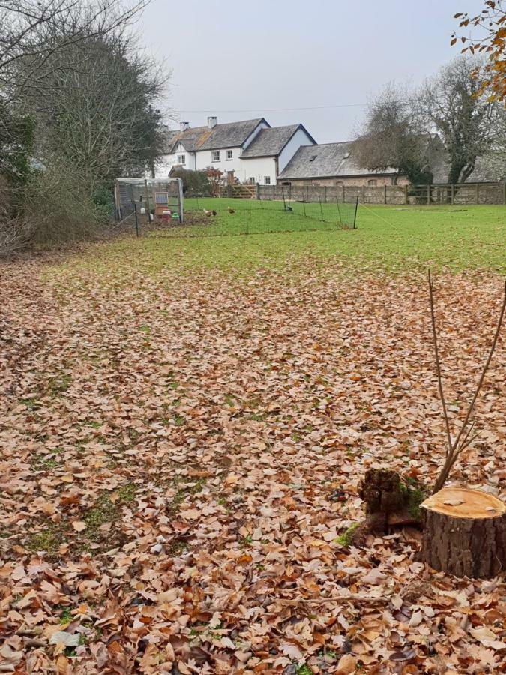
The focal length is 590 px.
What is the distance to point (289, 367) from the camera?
8.16 m

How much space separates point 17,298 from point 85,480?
348 inches

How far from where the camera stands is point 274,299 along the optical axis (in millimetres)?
12500

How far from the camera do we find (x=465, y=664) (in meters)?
3.00

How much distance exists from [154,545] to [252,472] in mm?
1291

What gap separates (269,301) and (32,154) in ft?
44.5

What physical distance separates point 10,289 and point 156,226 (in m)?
15.9

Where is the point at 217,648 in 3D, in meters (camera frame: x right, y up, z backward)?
(-0.20, -1.73, -3.26)

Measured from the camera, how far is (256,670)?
309cm

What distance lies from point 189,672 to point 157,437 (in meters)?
3.16

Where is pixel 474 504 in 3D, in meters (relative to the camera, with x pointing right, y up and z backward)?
(1.35, -1.02, -3.59)

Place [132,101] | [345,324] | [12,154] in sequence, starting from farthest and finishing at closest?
[132,101] > [12,154] > [345,324]

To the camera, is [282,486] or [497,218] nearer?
[282,486]

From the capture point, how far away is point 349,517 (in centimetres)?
450

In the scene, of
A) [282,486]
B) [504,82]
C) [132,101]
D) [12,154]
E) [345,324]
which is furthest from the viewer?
[132,101]

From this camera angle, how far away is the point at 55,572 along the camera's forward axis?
3.98 metres

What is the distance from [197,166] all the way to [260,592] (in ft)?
234

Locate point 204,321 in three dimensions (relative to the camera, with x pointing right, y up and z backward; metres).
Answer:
(-0.90, 0.30, -10.87)

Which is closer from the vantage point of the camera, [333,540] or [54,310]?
[333,540]

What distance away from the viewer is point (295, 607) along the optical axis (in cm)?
351

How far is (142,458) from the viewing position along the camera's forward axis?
5.63 meters

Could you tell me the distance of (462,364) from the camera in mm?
7883

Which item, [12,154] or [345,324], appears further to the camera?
[12,154]
